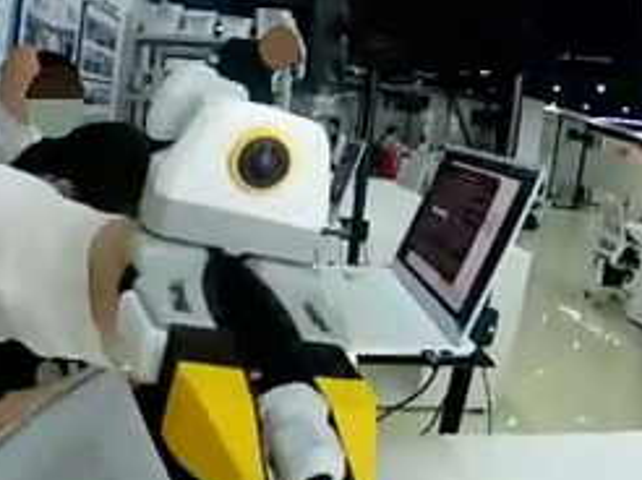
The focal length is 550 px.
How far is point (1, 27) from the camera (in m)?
1.90
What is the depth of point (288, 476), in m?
0.14
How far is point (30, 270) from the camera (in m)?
0.29
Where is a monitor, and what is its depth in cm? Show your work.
Pixel: (478, 199)
Endpoints: (427, 306), (497, 157)
Span in pixels = sqrt((497 - 427)^2 + (306 - 157)^2) = 165 px
Actual span: about 23.8 cm
Distance = focal length * actual span / span in pixels = 550 * 23.8 / 165 = 79.3 cm
